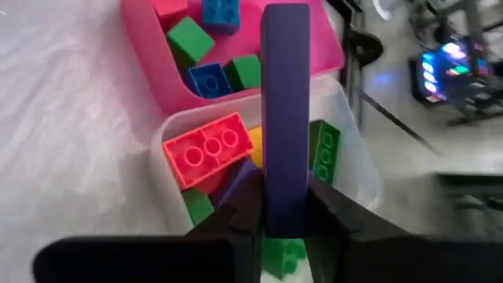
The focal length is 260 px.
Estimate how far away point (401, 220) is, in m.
2.028
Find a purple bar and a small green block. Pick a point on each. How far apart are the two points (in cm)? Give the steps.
Purple bar: at (285, 16), depth ≈ 7.6 cm
Small green block: at (191, 42), depth ≈ 20.2 cm
Offset across the image ≈ 7.1 cm
Depth offset = 20.2 − 7.6 = 12.6 cm
Straight-line distance = √(offset across the image² + depth offset²) = √(7.1² + 12.6²) = 14.5 cm
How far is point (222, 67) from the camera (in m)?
0.222
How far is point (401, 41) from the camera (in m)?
2.831
